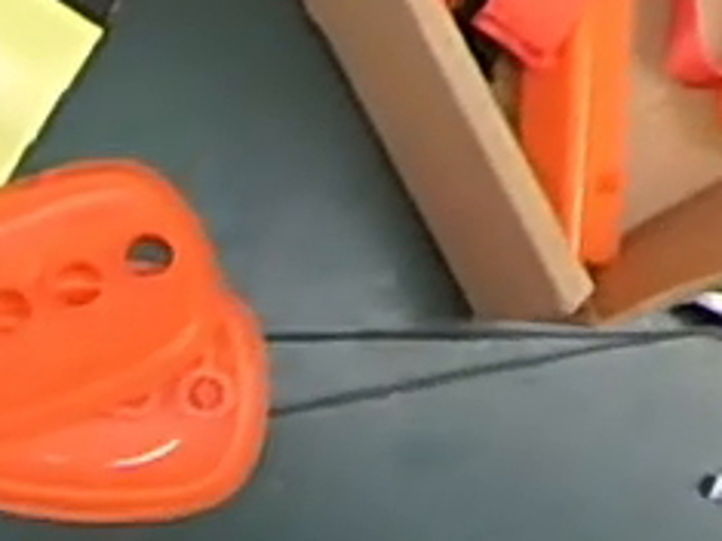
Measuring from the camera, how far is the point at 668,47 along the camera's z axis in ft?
1.192

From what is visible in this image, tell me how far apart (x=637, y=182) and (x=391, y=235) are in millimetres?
52

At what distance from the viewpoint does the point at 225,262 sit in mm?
350

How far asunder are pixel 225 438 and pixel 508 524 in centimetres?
6.0

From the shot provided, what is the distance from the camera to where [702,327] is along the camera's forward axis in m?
0.366

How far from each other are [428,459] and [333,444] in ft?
0.063

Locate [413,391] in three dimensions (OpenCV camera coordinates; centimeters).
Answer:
(1.0, 2.4, 35.6)

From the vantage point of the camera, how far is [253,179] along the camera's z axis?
0.357 meters

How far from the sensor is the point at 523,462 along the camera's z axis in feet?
1.173

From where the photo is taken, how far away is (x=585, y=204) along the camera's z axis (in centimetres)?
34.1

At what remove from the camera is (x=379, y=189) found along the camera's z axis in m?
0.356

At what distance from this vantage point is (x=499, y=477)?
14.03 inches

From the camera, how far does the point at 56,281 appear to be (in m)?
0.340

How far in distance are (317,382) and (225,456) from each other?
24 mm

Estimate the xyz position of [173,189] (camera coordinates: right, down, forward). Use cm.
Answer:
(-3.6, -1.6, 34.9)

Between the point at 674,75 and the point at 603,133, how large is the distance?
3.2 cm

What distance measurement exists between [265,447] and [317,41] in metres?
0.080

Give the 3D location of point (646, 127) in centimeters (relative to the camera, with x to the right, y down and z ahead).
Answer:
(5.8, -2.9, 36.7)
